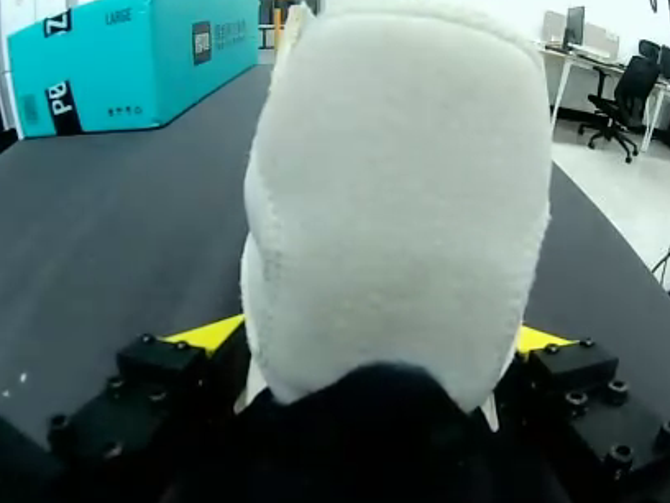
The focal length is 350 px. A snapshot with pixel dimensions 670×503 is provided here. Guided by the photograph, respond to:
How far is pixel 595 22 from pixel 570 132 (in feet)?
4.211

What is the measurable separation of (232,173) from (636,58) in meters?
2.998

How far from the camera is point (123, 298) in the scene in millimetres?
150

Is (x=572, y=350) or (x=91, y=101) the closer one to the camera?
(x=572, y=350)

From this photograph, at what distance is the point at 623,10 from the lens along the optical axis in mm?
1949

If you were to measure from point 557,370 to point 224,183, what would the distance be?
228 mm

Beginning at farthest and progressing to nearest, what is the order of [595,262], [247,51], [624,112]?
[624,112] > [247,51] > [595,262]

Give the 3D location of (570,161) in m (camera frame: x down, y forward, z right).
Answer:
(-0.591, 2.002, 1.684)

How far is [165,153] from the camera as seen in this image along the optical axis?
277mm

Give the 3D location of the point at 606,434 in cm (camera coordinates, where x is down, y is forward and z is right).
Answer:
(3.9, 4.5, 5.0)

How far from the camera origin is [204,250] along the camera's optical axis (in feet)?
0.591

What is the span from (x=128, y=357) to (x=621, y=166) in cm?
311.7

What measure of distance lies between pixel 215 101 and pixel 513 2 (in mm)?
3174

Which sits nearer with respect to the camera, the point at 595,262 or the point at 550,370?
the point at 550,370

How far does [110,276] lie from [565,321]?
23.4cm

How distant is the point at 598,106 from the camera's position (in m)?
2.156

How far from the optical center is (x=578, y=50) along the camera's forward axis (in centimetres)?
218.8

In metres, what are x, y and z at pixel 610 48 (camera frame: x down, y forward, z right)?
(-1.977, 2.233, 2.816)

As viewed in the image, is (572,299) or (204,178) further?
(204,178)

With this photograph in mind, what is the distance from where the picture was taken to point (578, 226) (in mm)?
202

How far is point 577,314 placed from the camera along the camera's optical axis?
5.58 inches

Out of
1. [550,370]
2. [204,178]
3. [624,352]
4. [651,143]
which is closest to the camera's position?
[550,370]

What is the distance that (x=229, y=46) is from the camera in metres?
0.460
